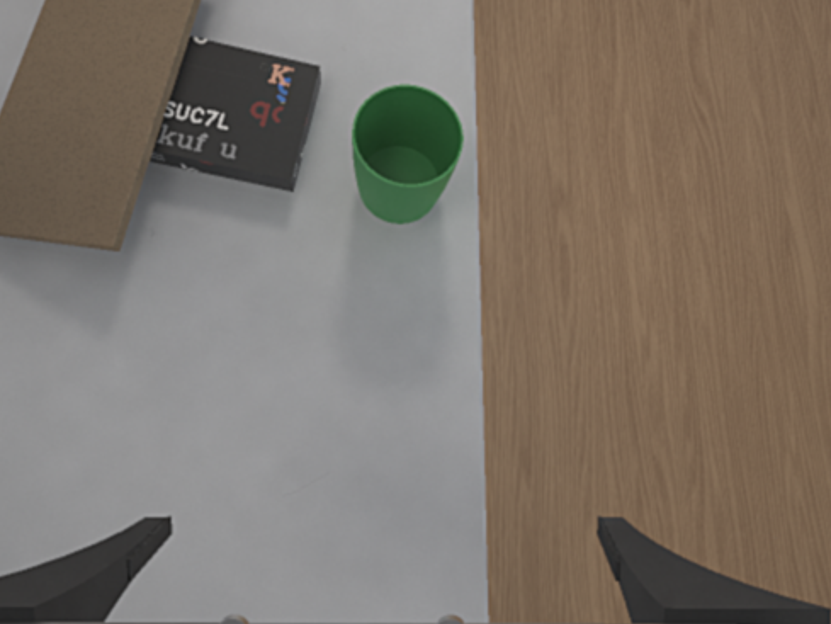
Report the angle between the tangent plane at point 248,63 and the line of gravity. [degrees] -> 90
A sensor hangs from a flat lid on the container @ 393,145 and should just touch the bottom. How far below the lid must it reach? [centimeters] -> 5.3
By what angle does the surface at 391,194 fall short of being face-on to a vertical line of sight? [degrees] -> 88
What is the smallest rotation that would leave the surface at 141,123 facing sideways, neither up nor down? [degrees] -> 76
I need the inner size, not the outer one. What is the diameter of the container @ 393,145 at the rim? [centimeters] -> 4.5
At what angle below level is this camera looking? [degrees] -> 77
